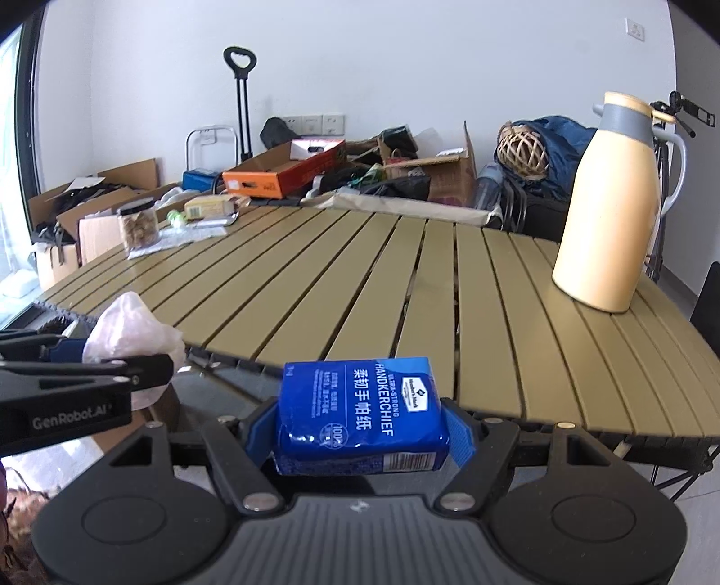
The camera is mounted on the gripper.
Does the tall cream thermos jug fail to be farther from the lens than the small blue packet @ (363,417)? no
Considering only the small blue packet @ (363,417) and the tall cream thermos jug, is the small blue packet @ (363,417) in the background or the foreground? the foreground
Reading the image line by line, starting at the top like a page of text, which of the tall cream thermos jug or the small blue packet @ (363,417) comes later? the small blue packet
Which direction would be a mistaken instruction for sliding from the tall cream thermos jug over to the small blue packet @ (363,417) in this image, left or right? right
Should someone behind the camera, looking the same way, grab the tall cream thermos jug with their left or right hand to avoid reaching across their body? right
